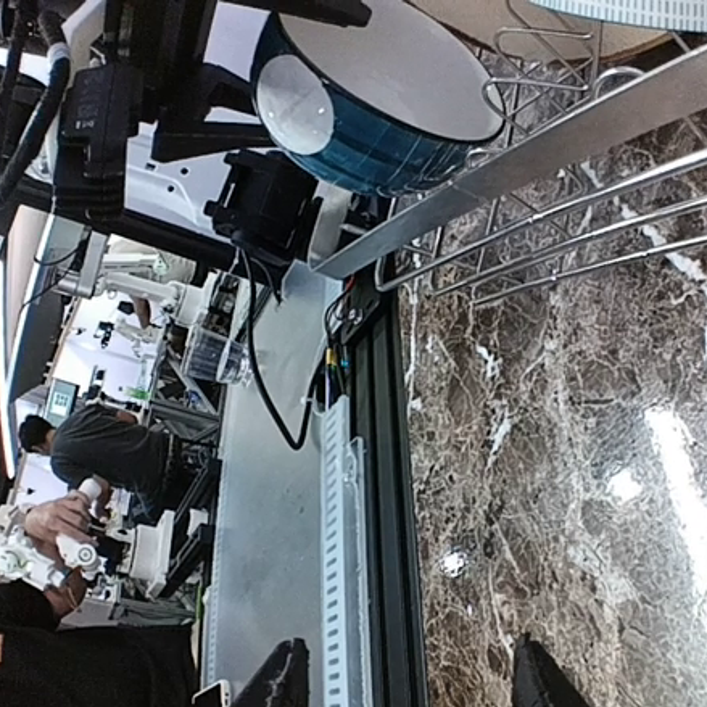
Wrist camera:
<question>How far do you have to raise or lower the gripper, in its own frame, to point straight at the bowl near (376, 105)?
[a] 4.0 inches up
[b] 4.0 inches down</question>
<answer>a</answer>
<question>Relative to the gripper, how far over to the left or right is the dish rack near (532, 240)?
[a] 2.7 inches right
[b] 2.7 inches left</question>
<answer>a</answer>
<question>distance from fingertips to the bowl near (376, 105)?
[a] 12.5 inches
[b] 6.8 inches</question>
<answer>b</answer>
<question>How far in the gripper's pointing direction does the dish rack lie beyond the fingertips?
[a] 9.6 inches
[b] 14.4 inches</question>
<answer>a</answer>
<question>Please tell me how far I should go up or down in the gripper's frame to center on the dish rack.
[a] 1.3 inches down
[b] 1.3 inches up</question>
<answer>b</answer>
